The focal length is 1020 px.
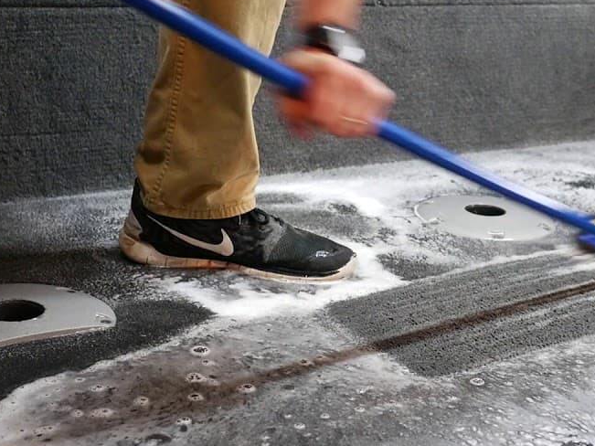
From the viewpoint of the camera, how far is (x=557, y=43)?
2.17m

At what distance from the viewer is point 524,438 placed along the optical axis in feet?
3.49

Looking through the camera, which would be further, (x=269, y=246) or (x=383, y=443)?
(x=269, y=246)

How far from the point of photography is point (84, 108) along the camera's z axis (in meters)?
1.72

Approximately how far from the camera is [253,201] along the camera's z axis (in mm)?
1493

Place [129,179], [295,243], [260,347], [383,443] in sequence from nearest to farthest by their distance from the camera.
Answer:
[383,443] → [260,347] → [295,243] → [129,179]

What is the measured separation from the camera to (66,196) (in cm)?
176

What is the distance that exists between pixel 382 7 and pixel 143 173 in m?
0.69

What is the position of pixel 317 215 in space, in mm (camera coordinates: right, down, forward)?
(35, -13, 1754)

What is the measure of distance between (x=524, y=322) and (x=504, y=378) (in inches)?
6.9

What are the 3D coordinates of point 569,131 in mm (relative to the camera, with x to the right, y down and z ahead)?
(613, -208, 2258)

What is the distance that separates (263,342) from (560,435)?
1.28 ft

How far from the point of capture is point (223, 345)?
126 cm

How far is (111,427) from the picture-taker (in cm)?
107

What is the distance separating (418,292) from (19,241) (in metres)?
0.60

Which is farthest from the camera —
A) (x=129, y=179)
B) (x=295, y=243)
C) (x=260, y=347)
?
(x=129, y=179)

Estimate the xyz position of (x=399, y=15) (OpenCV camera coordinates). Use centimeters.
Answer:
(20, -40, 197)

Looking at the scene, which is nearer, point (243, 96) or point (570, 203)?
point (243, 96)

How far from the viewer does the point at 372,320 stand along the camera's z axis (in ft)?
4.41

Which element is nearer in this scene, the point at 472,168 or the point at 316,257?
the point at 472,168

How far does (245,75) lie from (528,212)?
658 millimetres

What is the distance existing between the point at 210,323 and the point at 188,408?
8.7 inches

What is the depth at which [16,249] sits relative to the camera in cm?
154
